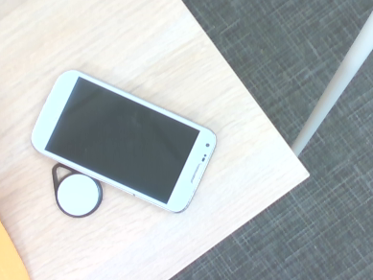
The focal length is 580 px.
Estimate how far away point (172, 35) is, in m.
0.441
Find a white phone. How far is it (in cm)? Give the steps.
Pixel: (125, 142)
Edges: (43, 105), (201, 176)
Span in the image = √((201 - 43)² + (176 - 105)²) = 173 px
Real span ≈ 12.9 cm
Distance = focal length · real span / span in the image = 580 · 12.9 / 173 = 43.2 cm
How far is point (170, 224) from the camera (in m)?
0.436
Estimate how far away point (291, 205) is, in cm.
119.0
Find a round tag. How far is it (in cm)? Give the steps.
Pixel: (79, 194)
Edges: (54, 185), (99, 204)
Span in the image = √((99 - 54)² + (204 - 185)²) = 49 px
Real span ≈ 3.7 cm
Distance = focal length · real span / span in the image = 580 · 3.7 / 49 = 43.8 cm
